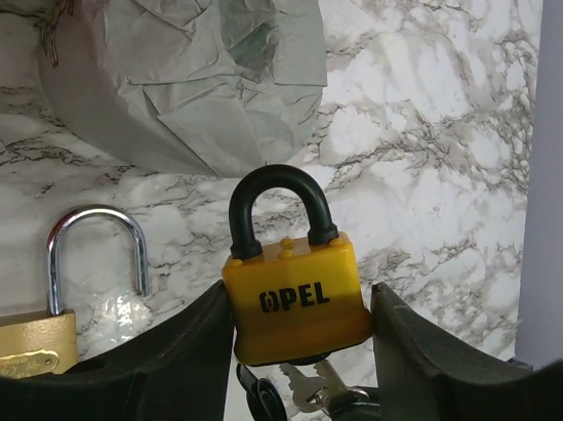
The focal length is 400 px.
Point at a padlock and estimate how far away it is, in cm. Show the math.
Location: (294, 295)
Edges: (275, 165), (306, 357)
Apparent size = sqrt((306 - 275)**2 + (357 - 165)**2) = 194 px
True size ~ 6.3 cm
Distance = focal length * true size / apparent size = 400 * 6.3 / 194 = 13.0 cm
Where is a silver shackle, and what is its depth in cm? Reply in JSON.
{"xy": [89, 211], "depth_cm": 22.8}
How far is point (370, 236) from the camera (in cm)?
39.7
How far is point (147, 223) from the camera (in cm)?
25.7
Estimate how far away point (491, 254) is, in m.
0.569
